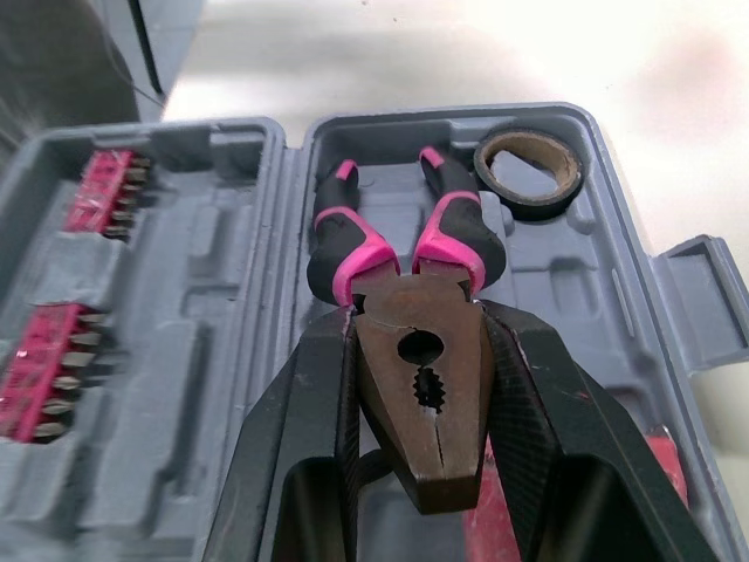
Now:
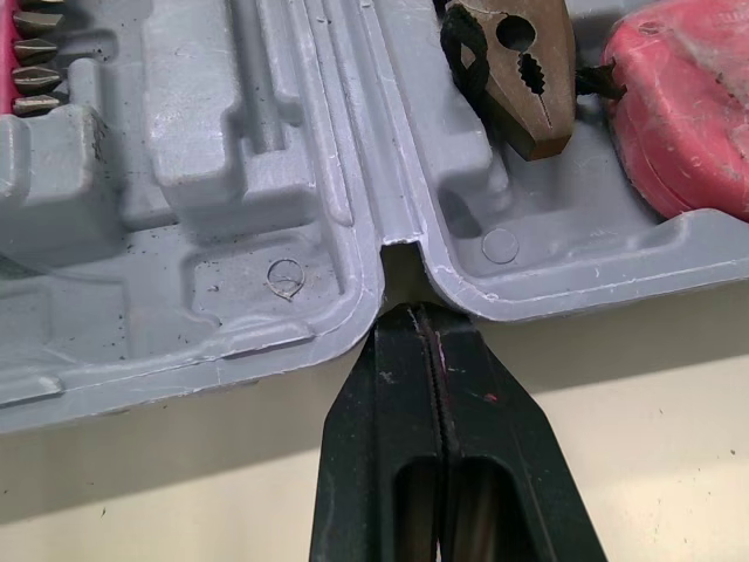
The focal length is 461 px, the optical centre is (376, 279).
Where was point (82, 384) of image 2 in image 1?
out of view
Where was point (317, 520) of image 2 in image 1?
on the gripper
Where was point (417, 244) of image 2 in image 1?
out of view
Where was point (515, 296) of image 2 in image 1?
out of view
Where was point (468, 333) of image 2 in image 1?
on the gripper
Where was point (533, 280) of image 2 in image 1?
out of view
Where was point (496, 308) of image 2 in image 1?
out of view
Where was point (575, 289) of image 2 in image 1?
out of view
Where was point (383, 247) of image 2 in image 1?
out of view
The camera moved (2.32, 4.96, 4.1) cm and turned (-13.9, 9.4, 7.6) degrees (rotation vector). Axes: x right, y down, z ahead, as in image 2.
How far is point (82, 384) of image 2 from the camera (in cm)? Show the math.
Same point in image 1: out of view, so can't triangulate
Estimated depth ≈ 7.5 cm
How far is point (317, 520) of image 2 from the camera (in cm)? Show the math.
Same point in image 1: it moves with the camera, so can't triangulate
Estimated depth ≈ 5.3 cm
